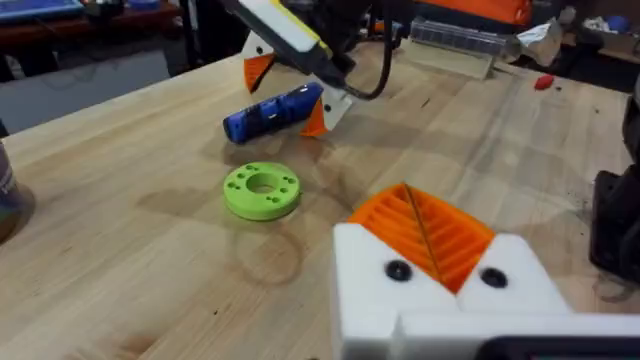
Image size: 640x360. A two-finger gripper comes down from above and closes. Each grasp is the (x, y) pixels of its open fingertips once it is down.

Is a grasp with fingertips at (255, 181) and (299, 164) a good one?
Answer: No

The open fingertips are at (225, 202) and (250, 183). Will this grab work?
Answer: No

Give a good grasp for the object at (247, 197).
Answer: [[229, 228], [266, 191]]

